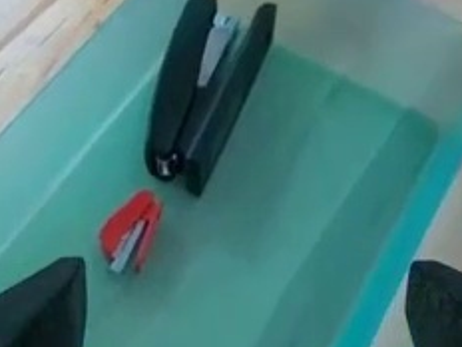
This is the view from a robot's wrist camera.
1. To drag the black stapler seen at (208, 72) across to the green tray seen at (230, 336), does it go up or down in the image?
Down
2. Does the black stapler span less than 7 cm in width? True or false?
True
